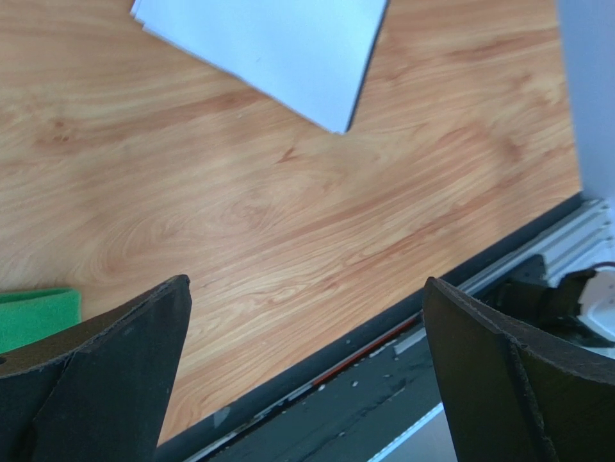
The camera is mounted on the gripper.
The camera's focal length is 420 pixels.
Query: At what distance from the camera does pixel (112, 131) appear? I need it in inches. Number only.
Result: 13.1
Query: In this picture, how far from the camera is the files at (277, 43)? I need it in inches. Number only.
Result: 15.7
Query: Estimate depth: pixel (384, 284). I need it in inches. Number only.
Result: 19.0
Query: Estimate the camera's range to pixel (592, 328). I need it in inches. Number only.
Result: 17.5
Query: I'd like the distance from the camera to pixel (510, 68). I need it in inches. Number only.
Result: 22.6
Query: Depth estimate for pixel (106, 113), please. I need it in inches. Number only.
Result: 13.0
Query: How far from pixel (206, 342) is the files at (277, 43)? I need it in inches. Number only.
Result: 11.4
Query: distance camera pixel (387, 293)
I need it in inches. Number only.
Result: 19.1
